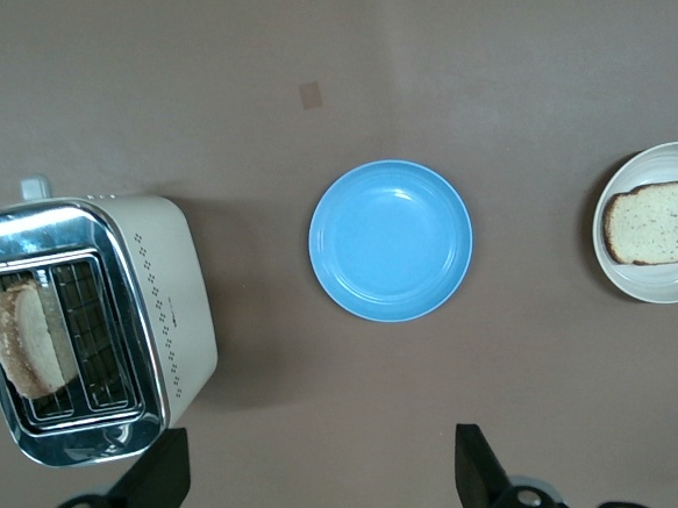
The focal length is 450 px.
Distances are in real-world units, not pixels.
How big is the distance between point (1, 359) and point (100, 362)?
79 millimetres

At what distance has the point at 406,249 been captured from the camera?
565 millimetres

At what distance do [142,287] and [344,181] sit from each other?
256mm

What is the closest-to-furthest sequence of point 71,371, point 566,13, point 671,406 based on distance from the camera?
point 71,371
point 566,13
point 671,406

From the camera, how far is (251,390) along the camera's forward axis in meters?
0.61

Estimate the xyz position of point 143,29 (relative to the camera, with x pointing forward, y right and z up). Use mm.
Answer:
(542, -230, 265)

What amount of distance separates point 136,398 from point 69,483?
1.132ft

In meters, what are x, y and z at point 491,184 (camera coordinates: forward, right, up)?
(0.558, 0.190, 0.087)

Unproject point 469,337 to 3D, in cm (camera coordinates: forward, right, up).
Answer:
(58.9, 17.3, -11.1)

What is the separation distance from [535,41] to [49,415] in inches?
25.90

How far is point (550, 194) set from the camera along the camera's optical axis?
558 millimetres

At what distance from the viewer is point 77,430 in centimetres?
42.6

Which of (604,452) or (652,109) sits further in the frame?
(604,452)

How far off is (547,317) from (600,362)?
0.10 meters

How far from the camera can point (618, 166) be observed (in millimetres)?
551

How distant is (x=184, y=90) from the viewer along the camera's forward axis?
55.1cm

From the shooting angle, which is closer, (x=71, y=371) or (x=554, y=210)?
(x=71, y=371)

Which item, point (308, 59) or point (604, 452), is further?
point (604, 452)

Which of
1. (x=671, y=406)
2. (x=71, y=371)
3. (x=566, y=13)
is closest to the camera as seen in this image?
(x=71, y=371)

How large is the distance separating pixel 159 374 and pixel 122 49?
15.28 inches

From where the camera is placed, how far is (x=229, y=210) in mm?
572

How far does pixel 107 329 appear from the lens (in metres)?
0.43

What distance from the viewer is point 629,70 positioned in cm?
53.3
